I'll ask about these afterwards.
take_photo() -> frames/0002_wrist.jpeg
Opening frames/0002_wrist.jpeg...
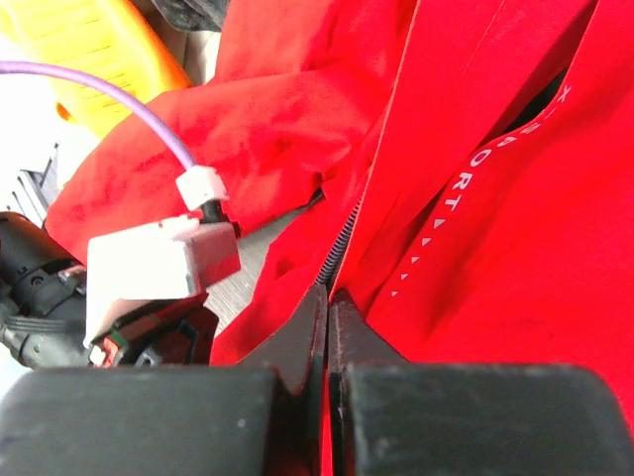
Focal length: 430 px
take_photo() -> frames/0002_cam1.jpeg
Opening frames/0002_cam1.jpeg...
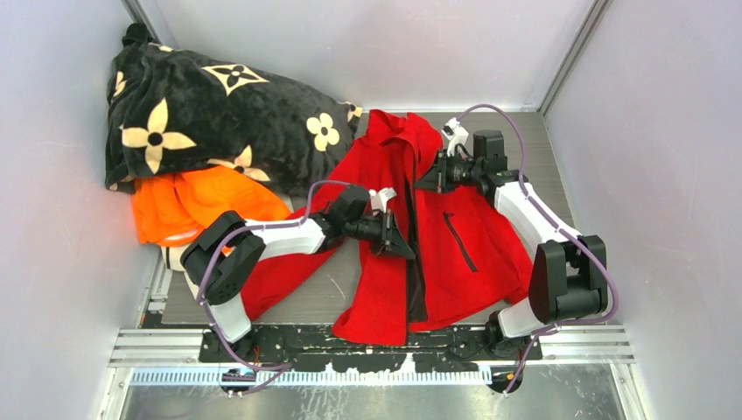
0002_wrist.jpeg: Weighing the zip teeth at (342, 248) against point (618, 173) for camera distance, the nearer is the zip teeth at (342, 248).
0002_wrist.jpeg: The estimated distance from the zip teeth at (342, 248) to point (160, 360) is 4.2in.
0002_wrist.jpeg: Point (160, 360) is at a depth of 7.7in.
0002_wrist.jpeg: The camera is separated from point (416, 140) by 5.5in.
